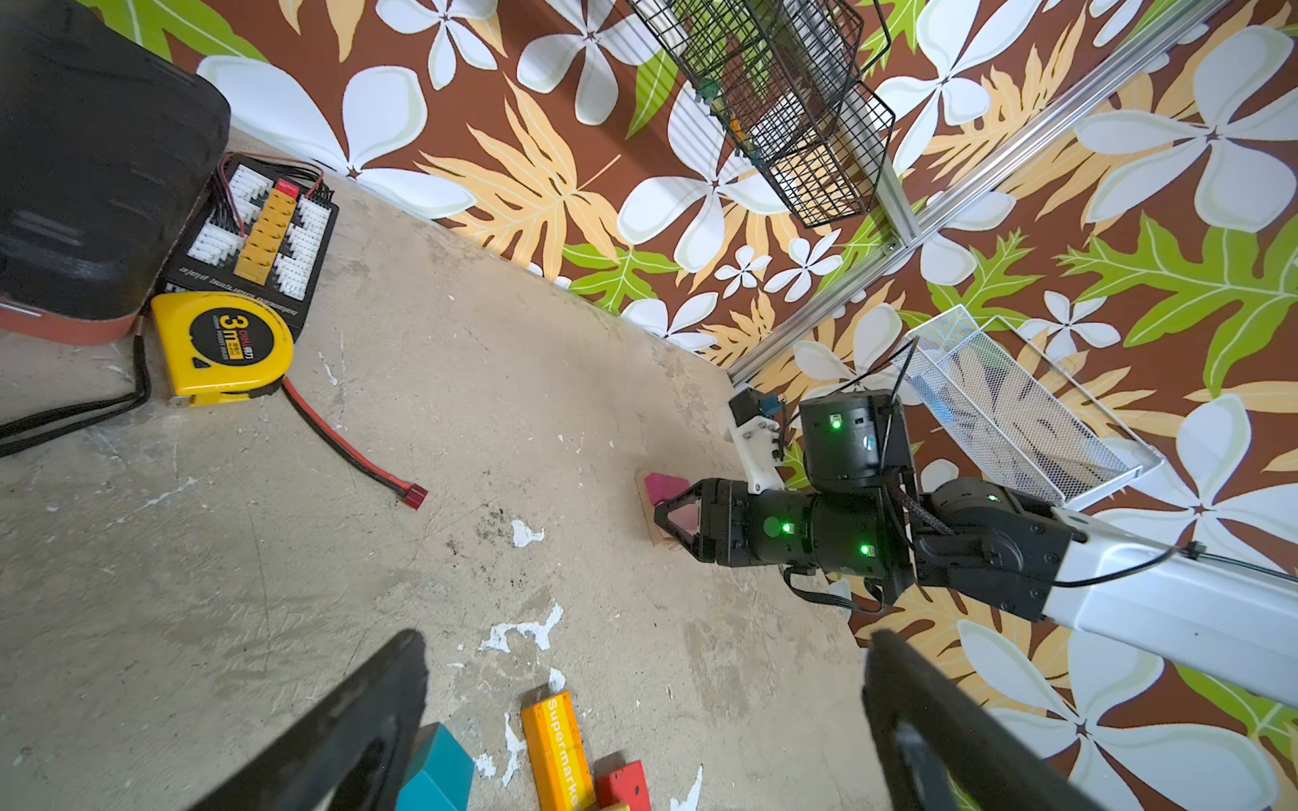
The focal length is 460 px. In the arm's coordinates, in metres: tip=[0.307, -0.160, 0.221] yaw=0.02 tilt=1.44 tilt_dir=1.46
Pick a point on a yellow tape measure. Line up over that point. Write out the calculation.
Yellow tape measure: pixel (227, 339)
Going straight down, the gripper lands: below the image
Error right in the image ~ -0.145 m
Error up in the image ~ 0.176 m
Image right, in the arm's axes = (cos(yaw), sin(yaw)) = (cos(0.02), sin(0.02)) = (1.000, 0.020)
Image up, in the arm's axes = (-sin(yaw), cos(yaw)) = (-0.020, 1.000)
Move = error right * image right + error up * image up = -0.145 * (1.000, 0.020) + 0.176 * (-0.020, 1.000) = (-0.149, 0.173) m
New position = tip + move = (0.307, -0.160) + (-0.149, 0.173) = (0.158, 0.013) m
Distance to move = sqrt((-0.149)**2 + 0.173**2) = 0.228 m
Lined up before moving (within 0.02 m)? 0.228 >= 0.02, so no
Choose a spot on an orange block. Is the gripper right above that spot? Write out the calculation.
Orange block: pixel (561, 770)
Going straight down, the gripper lands: below the image
Error right in the image ~ 0.119 m
Error up in the image ~ 0.046 m
Image right, in the arm's axes = (cos(yaw), sin(yaw)) = (cos(0.02), sin(0.02)) = (1.000, 0.020)
Image up, in the arm's axes = (-sin(yaw), cos(yaw)) = (-0.020, 1.000)
Move = error right * image right + error up * image up = 0.119 * (1.000, 0.020) + 0.046 * (-0.020, 1.000) = (0.118, 0.048) m
New position = tip + move = (0.307, -0.160) + (0.118, 0.048) = (0.425, -0.112) m
Distance to move = sqrt(0.118**2 + 0.048**2) = 0.127 m
Lined up (within 0.02 m)? 0.127 >= 0.02, so no
